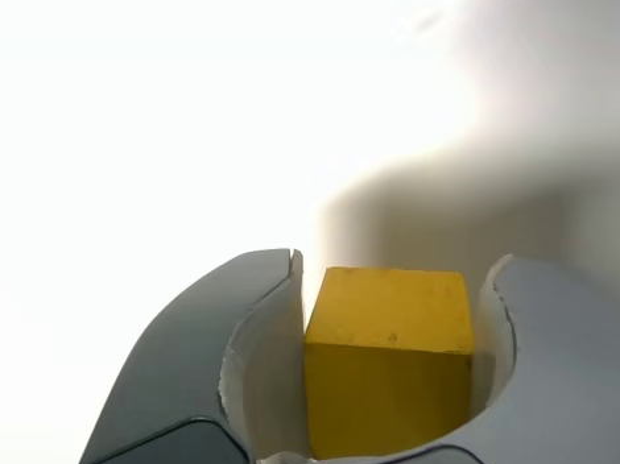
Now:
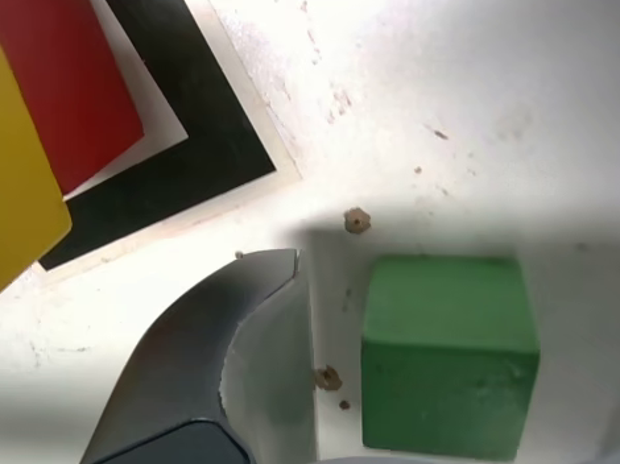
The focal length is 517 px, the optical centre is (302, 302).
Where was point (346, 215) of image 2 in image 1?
out of view
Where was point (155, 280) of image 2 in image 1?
out of view
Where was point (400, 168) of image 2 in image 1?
out of view
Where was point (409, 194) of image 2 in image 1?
out of view
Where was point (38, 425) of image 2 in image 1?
out of view
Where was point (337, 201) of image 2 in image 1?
out of view
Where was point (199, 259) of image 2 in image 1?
out of view
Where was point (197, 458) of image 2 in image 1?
on the gripper
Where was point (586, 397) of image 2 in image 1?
out of view
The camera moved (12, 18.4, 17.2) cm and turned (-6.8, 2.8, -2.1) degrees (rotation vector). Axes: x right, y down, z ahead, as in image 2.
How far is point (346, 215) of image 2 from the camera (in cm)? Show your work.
In image 1: out of view, so can't triangulate
Depth ≈ 14.6 cm
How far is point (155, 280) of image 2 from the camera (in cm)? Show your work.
In image 1: out of view, so can't triangulate
Depth ≈ 17.5 cm
